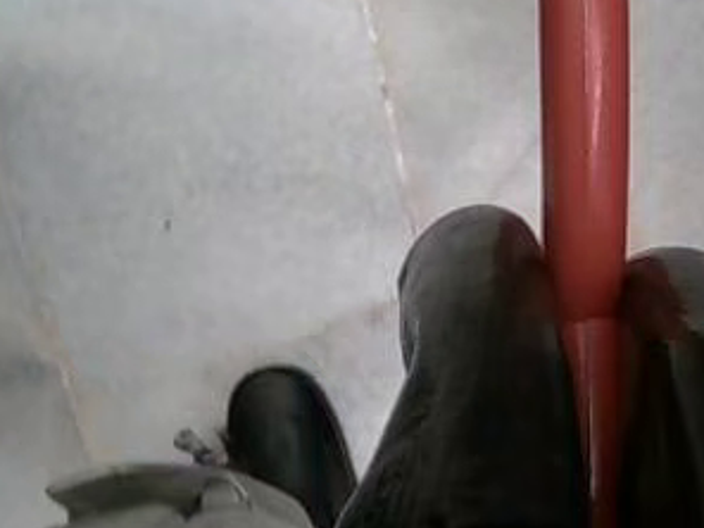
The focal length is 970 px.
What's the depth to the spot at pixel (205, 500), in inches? 11.7 in from the camera.
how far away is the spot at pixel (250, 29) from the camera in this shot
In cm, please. Around 65.0 cm.
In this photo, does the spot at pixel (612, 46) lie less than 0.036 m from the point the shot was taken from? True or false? false
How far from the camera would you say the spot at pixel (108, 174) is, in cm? Estimated at 65.3 cm.
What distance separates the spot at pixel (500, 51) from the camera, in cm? 64.0 cm or so.
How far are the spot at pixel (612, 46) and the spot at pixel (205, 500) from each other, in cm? About 23.9 cm.
